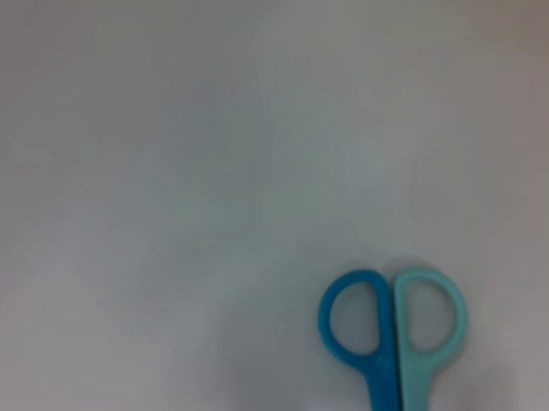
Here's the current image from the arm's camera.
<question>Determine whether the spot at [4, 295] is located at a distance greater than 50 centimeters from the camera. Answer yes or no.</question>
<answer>No.</answer>
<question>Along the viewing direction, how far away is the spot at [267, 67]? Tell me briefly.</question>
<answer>I'd estimate 21.0 centimeters.</answer>
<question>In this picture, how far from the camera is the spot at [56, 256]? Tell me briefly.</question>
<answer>Roughly 20.1 centimeters from the viewpoint.</answer>
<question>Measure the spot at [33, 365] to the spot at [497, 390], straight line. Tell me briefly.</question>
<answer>About 16.9 centimeters.</answer>
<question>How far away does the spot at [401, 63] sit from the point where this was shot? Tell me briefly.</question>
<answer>Around 20.9 centimeters.</answer>
